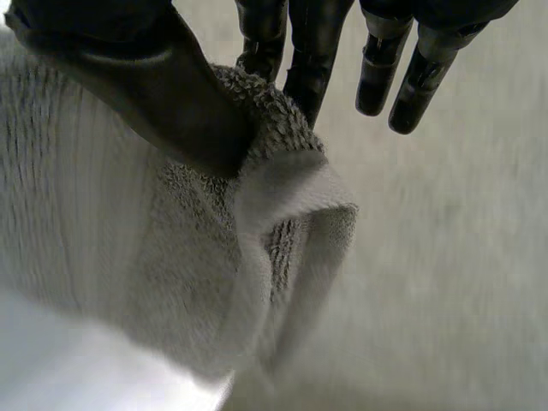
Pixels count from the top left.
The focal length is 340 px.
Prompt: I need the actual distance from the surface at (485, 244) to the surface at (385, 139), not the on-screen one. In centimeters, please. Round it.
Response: About 26 centimeters.

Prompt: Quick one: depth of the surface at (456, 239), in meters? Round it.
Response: About 0.60 meters.

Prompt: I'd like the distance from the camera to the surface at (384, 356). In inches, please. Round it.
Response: About 28 inches.

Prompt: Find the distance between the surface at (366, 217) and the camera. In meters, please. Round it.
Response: About 0.65 meters.

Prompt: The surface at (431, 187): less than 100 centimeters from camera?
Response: Yes.

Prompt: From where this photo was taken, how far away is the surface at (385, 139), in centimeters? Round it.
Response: About 60 centimeters.

